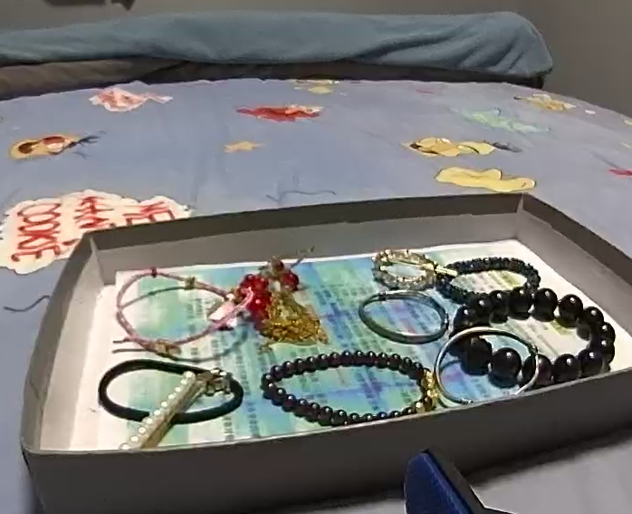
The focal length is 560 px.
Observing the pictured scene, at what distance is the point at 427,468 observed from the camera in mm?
105

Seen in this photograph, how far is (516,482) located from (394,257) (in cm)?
18.4

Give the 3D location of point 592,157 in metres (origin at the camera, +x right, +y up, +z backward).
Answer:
(0.366, 0.133, -0.659)

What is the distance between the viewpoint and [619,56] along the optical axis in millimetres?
1772

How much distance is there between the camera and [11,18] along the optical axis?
1.889 m

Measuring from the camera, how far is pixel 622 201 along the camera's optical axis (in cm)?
48.8

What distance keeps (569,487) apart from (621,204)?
15.48 inches

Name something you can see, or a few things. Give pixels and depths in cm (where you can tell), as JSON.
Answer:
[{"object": "small black bead bracelet", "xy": [345, 387]}, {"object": "pink cord bracelet", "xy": [164, 305]}, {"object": "black hair tie", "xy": [141, 396]}, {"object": "rolled duvet", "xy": [200, 52], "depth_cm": 112.1}, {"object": "grey shallow box", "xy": [291, 469], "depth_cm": 16.0}, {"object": "big black bead bracelet", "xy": [576, 324]}]

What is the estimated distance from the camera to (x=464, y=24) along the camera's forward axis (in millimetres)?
1262

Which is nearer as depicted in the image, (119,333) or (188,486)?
(188,486)

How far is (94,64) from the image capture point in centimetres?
104.2

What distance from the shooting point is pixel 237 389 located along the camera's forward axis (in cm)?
22.3

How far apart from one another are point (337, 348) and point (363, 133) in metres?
0.476

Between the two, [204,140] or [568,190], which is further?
[204,140]

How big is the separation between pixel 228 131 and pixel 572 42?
1.989 m

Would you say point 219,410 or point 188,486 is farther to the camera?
point 219,410

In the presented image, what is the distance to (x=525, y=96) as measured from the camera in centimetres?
108.6

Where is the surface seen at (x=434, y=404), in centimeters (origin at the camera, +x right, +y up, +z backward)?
(5.0, -5.8, -21.8)
